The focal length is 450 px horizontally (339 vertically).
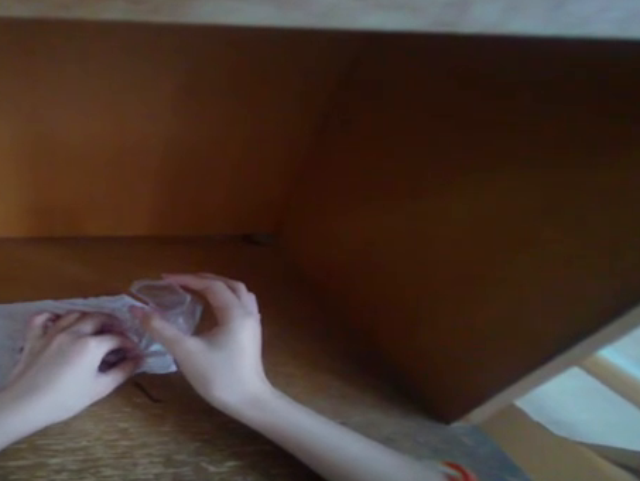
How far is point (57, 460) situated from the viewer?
0.242 meters

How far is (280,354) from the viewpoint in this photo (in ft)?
1.427

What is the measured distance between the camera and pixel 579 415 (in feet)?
1.940

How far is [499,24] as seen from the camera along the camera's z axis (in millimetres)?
158

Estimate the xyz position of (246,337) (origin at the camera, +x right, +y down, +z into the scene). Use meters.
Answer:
(-0.042, 0.085, 0.312)

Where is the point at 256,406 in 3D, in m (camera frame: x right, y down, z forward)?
(-0.032, 0.138, 0.288)

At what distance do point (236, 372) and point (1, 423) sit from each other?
16.0cm

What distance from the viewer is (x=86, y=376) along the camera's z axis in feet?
0.909

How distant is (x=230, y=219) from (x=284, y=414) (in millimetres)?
353

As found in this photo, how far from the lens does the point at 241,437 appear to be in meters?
0.322

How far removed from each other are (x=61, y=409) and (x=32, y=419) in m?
0.022

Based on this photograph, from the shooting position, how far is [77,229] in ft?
1.682

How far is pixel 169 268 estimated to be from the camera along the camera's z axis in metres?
0.497

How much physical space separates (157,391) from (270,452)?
3.79 inches

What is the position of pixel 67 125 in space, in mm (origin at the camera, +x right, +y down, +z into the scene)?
(-239, -164, 429)

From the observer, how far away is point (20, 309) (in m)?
0.365
